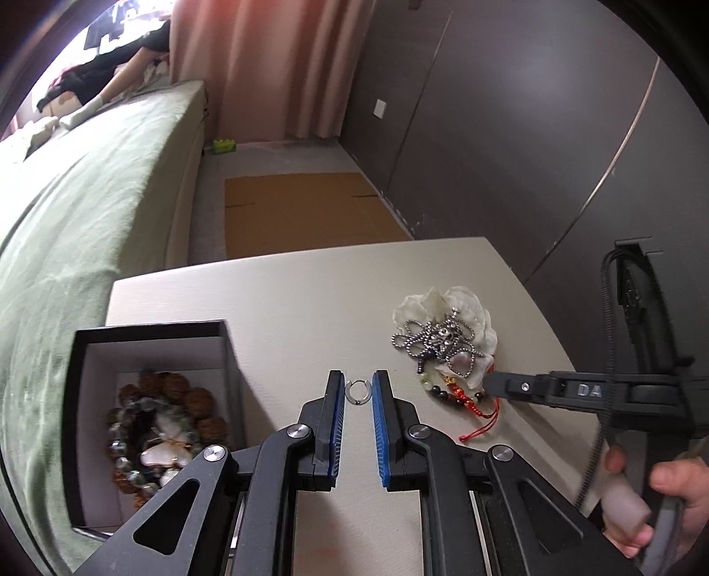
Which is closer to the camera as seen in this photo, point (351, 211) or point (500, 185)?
point (500, 185)

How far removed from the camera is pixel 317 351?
19.5cm

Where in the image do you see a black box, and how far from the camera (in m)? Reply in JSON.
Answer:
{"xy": [150, 330], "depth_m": 0.116}

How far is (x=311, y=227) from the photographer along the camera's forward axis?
957 mm

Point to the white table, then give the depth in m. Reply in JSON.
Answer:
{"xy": [287, 318], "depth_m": 0.205}

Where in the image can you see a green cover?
(89, 213)

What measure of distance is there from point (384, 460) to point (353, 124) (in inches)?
63.46

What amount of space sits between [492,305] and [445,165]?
734 millimetres

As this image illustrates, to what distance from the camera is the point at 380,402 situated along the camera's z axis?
0.096 m

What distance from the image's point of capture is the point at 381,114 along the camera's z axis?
1035 millimetres

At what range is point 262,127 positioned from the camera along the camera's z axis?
1.198 meters

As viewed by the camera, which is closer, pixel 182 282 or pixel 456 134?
pixel 182 282

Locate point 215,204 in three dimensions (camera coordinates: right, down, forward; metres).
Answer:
(-0.565, -0.411, 0.930)

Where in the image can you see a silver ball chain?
(436, 339)

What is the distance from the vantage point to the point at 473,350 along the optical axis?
0.216 m

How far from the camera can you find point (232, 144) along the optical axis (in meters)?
1.203

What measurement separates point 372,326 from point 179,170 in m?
0.672

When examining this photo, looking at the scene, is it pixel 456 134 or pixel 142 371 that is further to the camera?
pixel 456 134

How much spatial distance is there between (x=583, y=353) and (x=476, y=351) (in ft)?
1.714

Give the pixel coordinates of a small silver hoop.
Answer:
[356,393]

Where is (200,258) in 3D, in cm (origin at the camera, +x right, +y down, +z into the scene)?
(-49.8, -15.8, 76.2)

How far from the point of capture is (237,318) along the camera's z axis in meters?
0.195
